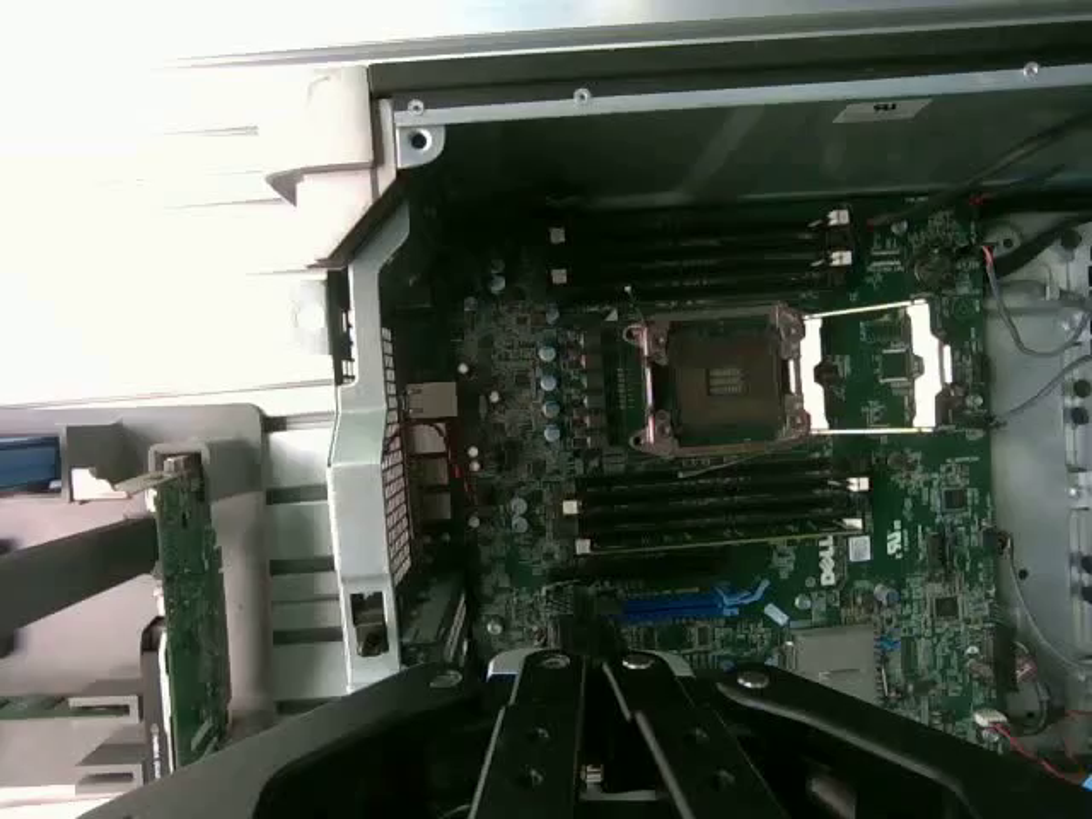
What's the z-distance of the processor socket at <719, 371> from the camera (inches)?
Roughly 13.8 inches.

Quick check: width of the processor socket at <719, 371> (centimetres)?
I'd put it at 8.2 centimetres.

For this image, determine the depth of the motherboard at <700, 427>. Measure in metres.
It's roughly 0.351 metres from the lens.

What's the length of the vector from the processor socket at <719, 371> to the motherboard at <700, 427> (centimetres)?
Somewhere around 3.1 centimetres.

